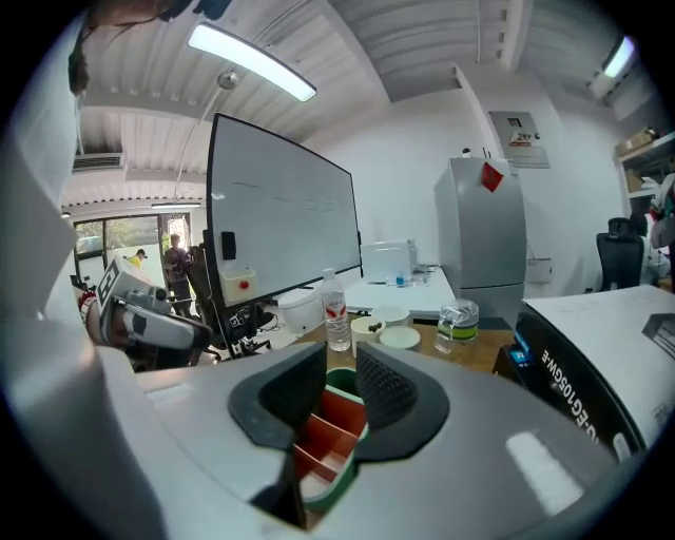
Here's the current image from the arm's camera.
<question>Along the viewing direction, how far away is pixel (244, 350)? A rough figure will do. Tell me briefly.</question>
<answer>Approximately 1.34 m.</answer>
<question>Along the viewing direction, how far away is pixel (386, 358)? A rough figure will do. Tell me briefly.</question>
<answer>Approximately 0.08 m.</answer>
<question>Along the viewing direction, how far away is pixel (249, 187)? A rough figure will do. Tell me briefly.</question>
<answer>Approximately 0.66 m.</answer>
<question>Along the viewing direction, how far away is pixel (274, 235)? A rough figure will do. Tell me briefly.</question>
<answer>Approximately 0.77 m.</answer>
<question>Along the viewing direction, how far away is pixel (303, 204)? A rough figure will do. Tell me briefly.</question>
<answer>Approximately 0.94 m.</answer>
